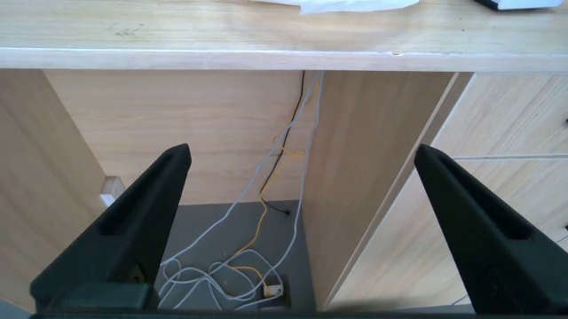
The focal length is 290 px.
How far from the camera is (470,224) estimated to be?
94 mm

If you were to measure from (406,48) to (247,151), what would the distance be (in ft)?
2.64

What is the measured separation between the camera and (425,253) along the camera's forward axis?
24.63 inches

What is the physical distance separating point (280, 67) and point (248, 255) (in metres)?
0.97

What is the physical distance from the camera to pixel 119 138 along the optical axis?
3.073 ft

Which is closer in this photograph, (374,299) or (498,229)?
(498,229)

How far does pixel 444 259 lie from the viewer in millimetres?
661

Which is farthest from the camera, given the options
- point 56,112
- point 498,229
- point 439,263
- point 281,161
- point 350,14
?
point 281,161

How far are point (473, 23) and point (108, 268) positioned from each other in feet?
1.29

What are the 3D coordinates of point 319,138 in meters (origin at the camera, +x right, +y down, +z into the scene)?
(0.108, -0.082, 0.890)

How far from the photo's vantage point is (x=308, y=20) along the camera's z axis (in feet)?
0.93

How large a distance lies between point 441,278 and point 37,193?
1.06 metres

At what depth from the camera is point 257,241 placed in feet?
3.76

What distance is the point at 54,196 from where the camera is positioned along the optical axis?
0.78 m

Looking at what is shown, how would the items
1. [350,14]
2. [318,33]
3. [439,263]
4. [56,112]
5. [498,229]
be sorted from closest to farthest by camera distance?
[498,229] → [318,33] → [350,14] → [439,263] → [56,112]

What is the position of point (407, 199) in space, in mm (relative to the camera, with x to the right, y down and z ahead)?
(188, 52, 447)

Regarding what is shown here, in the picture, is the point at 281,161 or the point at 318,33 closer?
the point at 318,33

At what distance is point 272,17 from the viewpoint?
28.6 cm

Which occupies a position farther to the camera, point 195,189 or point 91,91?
point 195,189

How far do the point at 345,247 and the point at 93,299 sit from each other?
0.67 meters

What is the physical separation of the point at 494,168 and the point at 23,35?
547 millimetres

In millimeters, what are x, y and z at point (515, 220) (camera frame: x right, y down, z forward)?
(69, 16, 87)

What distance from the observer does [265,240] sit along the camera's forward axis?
1.15 m
